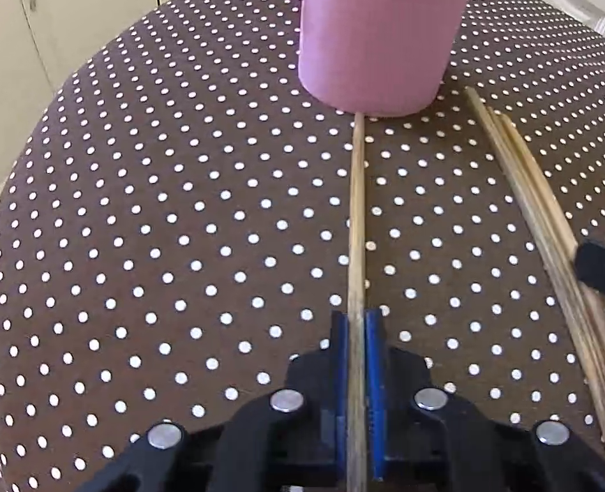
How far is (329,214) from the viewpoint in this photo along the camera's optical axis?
0.165m

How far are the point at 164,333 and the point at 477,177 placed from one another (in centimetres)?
15.8

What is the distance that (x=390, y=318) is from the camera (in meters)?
0.142

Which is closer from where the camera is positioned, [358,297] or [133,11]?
[358,297]

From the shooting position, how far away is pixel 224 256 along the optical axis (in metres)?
0.153

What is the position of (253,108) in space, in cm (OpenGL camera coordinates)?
(-2.7, 7.2, -19.9)

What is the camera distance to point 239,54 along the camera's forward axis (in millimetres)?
225

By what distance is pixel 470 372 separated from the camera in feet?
0.426

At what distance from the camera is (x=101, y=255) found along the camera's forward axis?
150 millimetres

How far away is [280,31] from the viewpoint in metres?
0.240

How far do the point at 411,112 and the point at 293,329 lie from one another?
0.439 feet

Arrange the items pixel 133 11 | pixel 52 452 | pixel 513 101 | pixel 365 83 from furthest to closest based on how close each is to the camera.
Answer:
1. pixel 133 11
2. pixel 513 101
3. pixel 365 83
4. pixel 52 452

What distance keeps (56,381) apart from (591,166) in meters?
0.293

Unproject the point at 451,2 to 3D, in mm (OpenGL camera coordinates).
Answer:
(60, 103, -135)

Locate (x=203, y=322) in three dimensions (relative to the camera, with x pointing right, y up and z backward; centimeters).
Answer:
(-3.6, -2.8, -13.8)

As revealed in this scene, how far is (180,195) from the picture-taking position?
0.167 metres

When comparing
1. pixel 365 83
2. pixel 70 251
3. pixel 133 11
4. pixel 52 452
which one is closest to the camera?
pixel 52 452

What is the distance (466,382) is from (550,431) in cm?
7.1

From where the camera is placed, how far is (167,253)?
0.500ft

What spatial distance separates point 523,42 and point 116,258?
326mm

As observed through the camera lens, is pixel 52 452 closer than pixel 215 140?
Yes

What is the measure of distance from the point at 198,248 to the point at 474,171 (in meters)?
0.136

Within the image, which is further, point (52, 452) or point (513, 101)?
point (513, 101)
